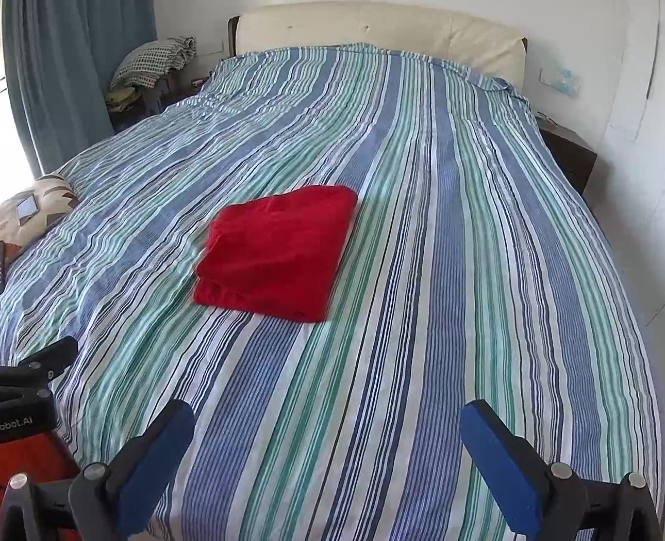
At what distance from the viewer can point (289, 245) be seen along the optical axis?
1.425ft

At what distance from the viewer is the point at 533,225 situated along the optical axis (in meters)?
0.523

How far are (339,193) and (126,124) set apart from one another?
204.5cm

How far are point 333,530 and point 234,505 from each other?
0.317 ft

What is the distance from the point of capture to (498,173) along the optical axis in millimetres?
692

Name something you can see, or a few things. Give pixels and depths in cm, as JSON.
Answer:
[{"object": "bed", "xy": [450, 318], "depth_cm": 38.0}, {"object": "red garment", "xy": [276, 252], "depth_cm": 42.5}]

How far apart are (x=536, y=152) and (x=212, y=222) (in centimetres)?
101.8

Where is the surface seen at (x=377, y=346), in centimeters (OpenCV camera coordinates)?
(5.1, 8.4, 34.8)

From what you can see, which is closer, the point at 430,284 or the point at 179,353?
the point at 179,353

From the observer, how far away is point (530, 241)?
0.487 metres

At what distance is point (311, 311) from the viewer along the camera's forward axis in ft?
1.235

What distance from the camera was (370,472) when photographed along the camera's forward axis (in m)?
0.251

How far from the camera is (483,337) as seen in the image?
1.190 ft

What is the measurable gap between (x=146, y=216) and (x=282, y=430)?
50.7 centimetres

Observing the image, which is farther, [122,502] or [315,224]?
[315,224]

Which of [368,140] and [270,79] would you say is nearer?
[368,140]

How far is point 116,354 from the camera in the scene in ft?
1.124

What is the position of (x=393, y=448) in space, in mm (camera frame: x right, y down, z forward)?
(60, 169, 268)
